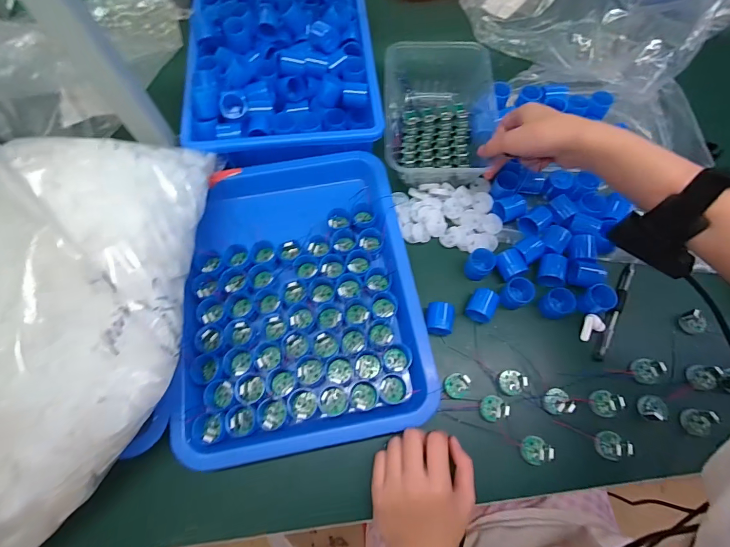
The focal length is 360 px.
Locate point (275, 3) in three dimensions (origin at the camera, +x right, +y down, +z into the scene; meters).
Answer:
(-0.125, -0.375, 0.505)

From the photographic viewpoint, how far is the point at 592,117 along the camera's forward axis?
0.50 metres

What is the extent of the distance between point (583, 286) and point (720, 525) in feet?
0.76

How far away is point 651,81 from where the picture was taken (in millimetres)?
490

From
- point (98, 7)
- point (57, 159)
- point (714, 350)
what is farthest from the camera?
point (98, 7)

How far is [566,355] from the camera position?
1.351 ft

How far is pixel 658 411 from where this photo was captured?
14.80 inches

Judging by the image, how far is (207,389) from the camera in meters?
0.36

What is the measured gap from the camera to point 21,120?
0.47 meters

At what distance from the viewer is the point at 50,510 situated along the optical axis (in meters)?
0.28

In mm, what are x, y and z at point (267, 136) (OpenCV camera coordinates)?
(-120, -168, 448)

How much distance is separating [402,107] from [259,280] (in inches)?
12.67

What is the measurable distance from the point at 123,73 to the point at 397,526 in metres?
0.50

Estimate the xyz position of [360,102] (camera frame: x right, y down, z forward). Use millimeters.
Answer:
(-6, -222, 472)

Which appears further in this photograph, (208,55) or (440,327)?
(208,55)

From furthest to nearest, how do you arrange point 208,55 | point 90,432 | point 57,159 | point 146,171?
point 208,55, point 146,171, point 57,159, point 90,432

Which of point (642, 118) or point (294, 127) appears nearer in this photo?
point (294, 127)

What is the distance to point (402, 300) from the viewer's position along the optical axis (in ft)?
1.31

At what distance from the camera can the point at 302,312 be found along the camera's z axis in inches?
16.05

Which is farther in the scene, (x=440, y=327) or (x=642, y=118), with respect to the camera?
(x=642, y=118)

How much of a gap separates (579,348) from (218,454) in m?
0.40

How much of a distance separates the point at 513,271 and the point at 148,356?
374 millimetres

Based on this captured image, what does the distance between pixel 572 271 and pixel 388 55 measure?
366 mm
